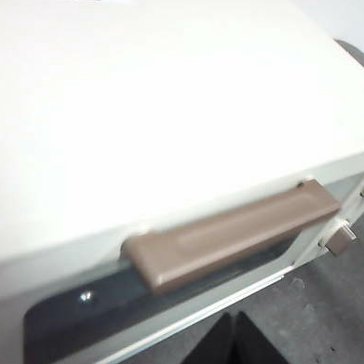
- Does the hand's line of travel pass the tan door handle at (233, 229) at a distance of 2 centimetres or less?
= Yes
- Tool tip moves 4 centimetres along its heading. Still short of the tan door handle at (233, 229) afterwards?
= Yes
